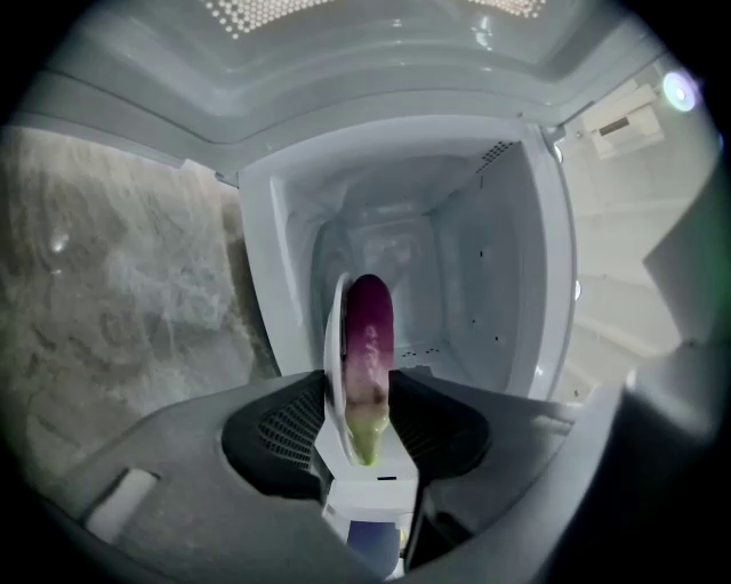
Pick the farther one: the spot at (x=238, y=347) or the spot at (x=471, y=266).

The spot at (x=471, y=266)

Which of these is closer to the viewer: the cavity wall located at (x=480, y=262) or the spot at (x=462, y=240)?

The cavity wall located at (x=480, y=262)

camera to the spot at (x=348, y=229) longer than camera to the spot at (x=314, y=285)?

Yes

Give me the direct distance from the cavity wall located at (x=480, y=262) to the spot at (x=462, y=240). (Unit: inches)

2.1 in

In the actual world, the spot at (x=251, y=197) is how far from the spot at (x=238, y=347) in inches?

4.0 in

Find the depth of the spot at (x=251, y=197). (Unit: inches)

3.7 in

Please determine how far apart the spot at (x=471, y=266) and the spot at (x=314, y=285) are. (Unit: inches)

9.1 in

